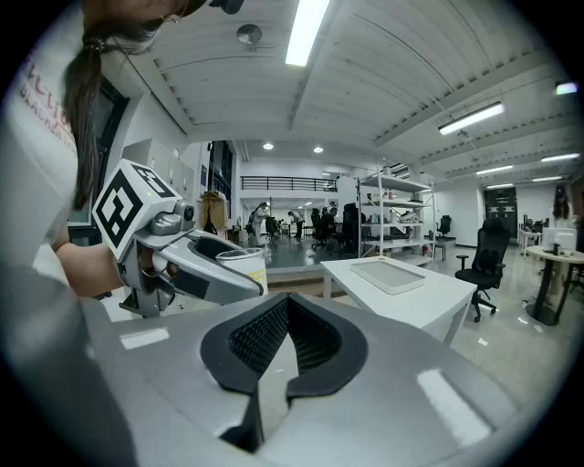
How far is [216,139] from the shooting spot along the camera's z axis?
6.278 feet

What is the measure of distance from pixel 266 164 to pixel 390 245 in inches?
244.75

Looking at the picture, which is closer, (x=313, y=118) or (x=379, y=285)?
(x=379, y=285)

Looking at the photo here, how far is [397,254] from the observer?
2.881m

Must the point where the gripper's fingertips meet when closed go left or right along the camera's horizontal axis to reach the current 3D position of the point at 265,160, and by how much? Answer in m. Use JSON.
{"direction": "left", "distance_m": 1.304}

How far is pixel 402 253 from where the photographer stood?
298.8 cm

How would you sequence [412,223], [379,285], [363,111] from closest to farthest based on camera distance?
[379,285] < [363,111] < [412,223]

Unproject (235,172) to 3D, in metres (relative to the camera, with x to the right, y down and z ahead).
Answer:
(-2.694, -2.791, 5.960)

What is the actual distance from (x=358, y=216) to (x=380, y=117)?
6.277ft

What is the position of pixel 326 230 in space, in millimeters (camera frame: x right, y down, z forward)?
(870, -38, 3539)

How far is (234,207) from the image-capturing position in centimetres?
596.3

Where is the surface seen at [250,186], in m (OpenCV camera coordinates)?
(-2.011, -2.150, 6.212)

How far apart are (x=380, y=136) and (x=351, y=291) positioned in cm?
314.6

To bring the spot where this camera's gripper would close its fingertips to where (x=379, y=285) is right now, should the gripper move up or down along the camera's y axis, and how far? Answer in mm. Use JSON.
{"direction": "down", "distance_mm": 180}

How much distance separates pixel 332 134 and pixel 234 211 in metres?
5.130

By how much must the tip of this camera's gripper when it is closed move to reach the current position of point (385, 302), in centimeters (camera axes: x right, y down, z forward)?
(34.0, 20.1, 30.3)

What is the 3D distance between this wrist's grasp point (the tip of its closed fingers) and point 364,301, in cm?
47.5

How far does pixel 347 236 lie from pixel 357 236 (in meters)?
0.248

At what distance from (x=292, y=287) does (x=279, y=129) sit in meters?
2.550

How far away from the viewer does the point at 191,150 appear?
199.0 cm

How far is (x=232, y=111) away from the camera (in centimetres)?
159.5

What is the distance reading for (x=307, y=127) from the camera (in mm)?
2073

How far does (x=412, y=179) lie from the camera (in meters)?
2.782

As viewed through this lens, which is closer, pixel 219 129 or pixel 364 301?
pixel 364 301

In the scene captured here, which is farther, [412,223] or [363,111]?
[412,223]

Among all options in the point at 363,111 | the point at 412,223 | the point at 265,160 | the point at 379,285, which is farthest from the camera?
the point at 265,160

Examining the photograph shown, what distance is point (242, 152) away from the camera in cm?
609.3
